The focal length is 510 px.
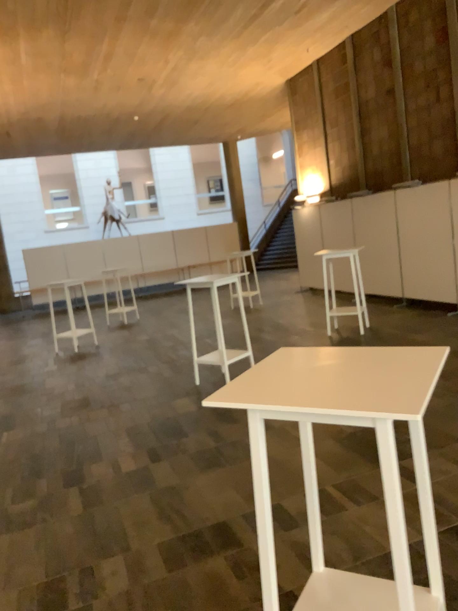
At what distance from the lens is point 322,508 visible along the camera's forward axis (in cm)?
287

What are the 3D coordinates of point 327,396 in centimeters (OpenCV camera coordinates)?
(27, 26, 138)

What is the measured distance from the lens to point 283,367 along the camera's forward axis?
1.66m

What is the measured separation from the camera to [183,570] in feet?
8.43

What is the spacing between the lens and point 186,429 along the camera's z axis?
14.3 feet

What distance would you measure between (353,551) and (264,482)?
1334 millimetres

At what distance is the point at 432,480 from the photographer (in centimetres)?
293

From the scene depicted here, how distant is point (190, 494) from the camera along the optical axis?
3.28m

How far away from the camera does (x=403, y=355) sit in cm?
161

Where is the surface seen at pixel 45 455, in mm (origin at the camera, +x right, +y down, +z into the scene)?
(-1510, 1298, 4246)

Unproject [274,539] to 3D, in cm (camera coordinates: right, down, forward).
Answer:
(23, 119, 255)

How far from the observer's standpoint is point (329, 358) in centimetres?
166

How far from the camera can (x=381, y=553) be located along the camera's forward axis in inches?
98.6

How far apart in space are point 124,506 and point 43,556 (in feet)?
1.85

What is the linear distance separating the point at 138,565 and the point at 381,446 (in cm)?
187

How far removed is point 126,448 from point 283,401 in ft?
10.1
